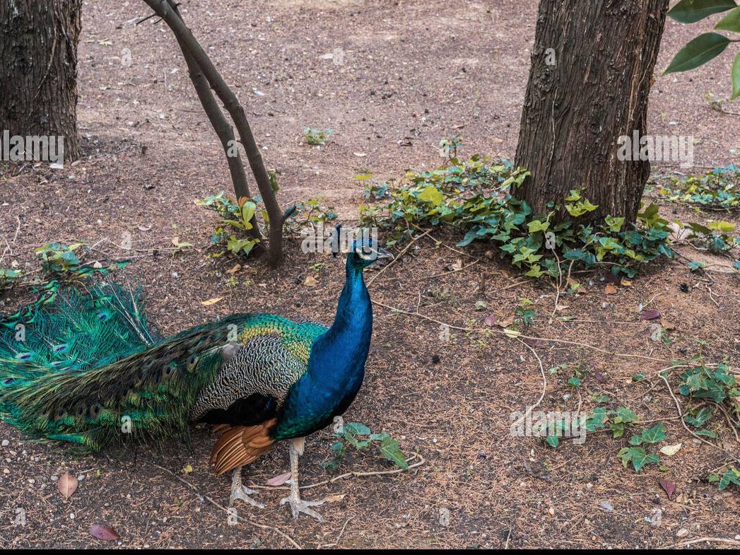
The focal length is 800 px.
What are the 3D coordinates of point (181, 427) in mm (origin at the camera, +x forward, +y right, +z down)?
(3613, -854, 678)

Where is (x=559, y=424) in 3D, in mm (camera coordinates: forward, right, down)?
(3916, 910, 708)

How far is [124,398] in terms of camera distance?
3.63m

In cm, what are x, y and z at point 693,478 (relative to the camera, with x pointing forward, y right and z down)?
(362, 143, 89)

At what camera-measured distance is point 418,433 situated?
397 cm

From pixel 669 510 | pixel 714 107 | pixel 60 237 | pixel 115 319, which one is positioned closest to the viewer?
pixel 669 510

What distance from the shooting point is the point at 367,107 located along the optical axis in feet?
28.5

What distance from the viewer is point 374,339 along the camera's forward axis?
180 inches

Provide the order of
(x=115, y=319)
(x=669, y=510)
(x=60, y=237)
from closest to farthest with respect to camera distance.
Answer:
(x=669, y=510)
(x=115, y=319)
(x=60, y=237)

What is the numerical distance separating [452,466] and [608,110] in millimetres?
2302

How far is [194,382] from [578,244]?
2584mm

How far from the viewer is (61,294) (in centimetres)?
468

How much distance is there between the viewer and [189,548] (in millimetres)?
3390

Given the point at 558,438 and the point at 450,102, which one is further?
the point at 450,102

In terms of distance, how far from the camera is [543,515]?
3510 millimetres

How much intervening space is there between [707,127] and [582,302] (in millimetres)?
4601

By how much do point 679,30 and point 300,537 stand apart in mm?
9531

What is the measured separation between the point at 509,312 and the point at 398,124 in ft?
13.3

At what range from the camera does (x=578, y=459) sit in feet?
12.3

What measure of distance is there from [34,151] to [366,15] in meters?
5.90

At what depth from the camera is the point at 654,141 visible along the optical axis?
8097mm

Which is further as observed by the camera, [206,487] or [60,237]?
[60,237]
